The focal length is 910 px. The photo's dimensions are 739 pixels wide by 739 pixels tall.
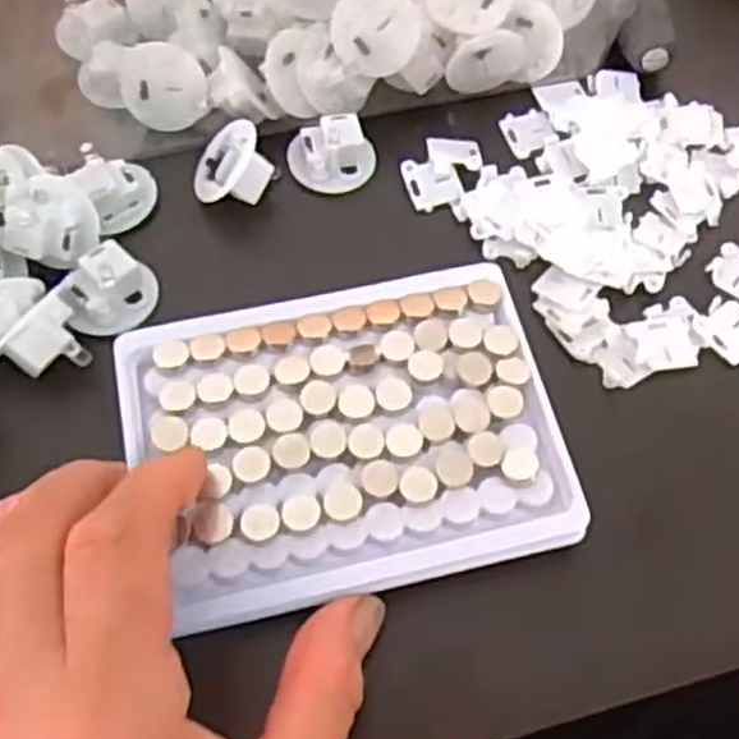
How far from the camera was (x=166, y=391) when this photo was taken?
0.948 feet

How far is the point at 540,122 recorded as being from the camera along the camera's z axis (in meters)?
0.361

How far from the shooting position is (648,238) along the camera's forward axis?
0.327m

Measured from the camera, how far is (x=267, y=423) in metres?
0.282

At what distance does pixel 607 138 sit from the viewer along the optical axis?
13.79 inches

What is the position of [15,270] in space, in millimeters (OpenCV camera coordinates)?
(-124, -35, 327)

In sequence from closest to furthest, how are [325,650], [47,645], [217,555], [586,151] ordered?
[47,645] → [325,650] → [217,555] → [586,151]

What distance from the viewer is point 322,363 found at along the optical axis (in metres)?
0.293

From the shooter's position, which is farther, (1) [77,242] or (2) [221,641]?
(1) [77,242]

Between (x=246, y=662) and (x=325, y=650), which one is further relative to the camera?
(x=246, y=662)

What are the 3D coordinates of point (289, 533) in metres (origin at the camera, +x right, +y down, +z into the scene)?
(-0.023, 0.047, 0.267)

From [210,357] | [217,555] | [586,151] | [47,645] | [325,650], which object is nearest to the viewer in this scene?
[47,645]

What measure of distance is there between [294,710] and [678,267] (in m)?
0.202

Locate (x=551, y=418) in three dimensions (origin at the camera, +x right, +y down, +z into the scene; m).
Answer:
(0.057, 0.015, 0.283)

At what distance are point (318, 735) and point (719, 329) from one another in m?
0.189

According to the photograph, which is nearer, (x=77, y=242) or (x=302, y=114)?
(x=77, y=242)

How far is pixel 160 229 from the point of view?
342 mm

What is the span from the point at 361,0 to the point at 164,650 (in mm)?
239

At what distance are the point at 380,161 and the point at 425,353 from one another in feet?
0.322

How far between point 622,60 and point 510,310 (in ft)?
0.467

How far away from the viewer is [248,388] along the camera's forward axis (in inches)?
11.39

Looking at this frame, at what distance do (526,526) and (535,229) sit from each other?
114mm

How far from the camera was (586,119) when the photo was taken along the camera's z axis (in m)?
0.357
